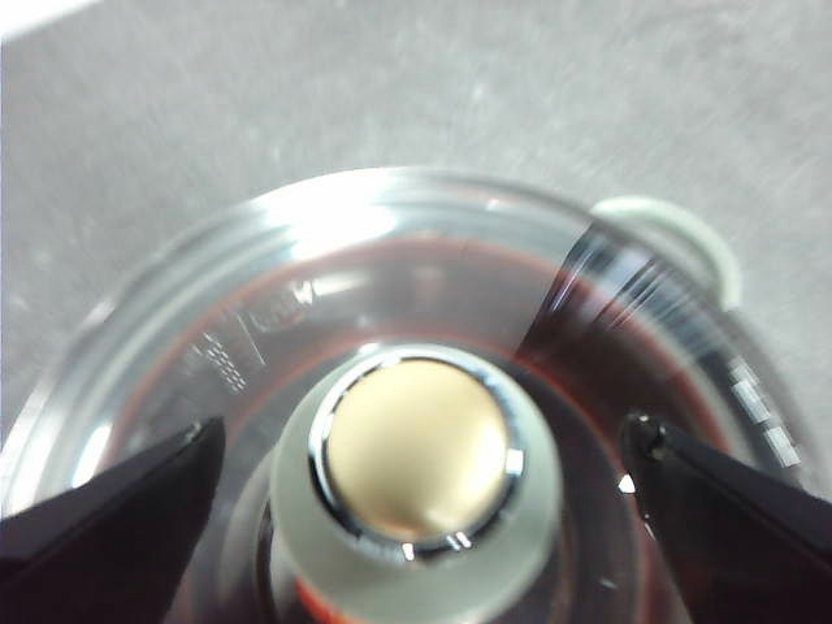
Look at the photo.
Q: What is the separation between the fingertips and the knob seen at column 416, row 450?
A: 0.6 cm
